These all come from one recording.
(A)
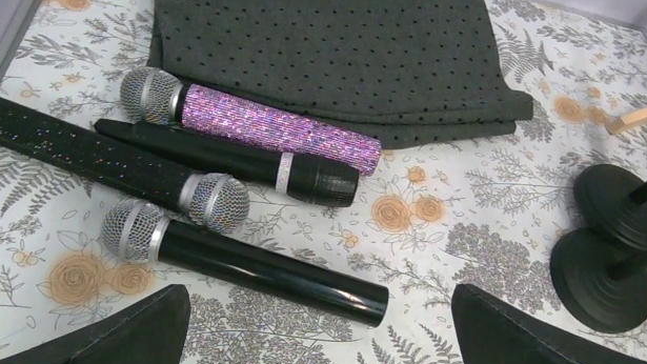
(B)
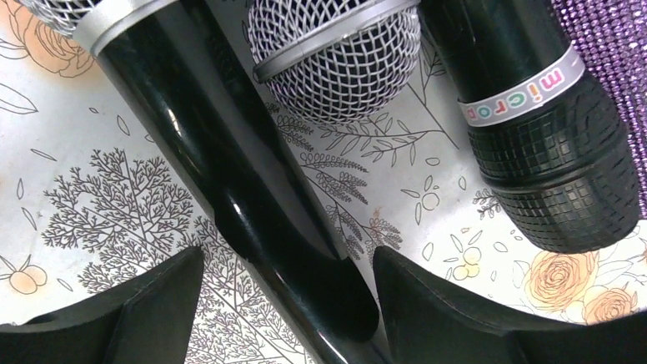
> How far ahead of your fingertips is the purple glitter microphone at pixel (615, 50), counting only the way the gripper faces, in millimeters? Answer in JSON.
{"value_mm": 30}
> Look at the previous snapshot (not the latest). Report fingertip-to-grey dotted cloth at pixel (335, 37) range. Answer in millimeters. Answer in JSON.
{"value_mm": 421}
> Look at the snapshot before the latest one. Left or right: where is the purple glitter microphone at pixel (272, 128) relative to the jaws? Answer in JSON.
{"value": "left"}
